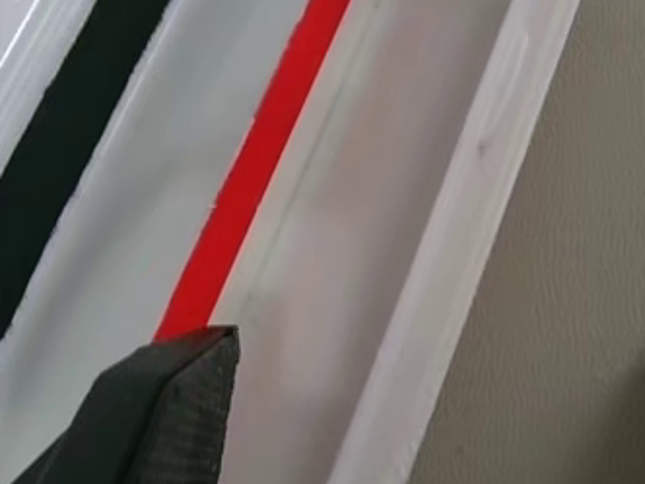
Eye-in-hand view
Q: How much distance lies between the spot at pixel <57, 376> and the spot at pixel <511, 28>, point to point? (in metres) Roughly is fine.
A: 0.10 m
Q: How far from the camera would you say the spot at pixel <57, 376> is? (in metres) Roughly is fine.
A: 0.14 m
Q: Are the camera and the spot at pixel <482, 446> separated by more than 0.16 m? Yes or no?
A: No
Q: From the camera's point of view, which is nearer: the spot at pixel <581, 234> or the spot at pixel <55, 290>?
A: The spot at pixel <581, 234>
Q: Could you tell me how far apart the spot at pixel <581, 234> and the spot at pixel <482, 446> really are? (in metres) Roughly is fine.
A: 0.03 m
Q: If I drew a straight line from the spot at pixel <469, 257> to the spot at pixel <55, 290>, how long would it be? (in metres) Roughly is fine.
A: 0.08 m
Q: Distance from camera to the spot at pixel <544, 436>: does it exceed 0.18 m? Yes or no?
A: No
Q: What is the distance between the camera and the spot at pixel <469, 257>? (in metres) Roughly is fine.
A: 0.10 m
